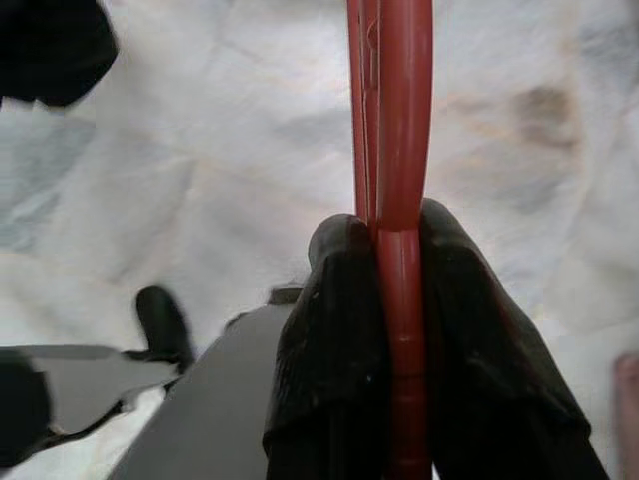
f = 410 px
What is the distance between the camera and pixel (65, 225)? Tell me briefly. Depth: 64.3 cm.
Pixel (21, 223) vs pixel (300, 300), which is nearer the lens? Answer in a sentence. Pixel (300, 300) is closest.
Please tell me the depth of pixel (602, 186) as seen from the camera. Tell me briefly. Estimated at 63.8 cm.
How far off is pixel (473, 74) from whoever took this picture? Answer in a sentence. I'd say 64.1 cm.
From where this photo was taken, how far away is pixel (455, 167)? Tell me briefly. About 63.9 cm from the camera.
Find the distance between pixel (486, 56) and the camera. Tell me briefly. Close to 64.1 cm.
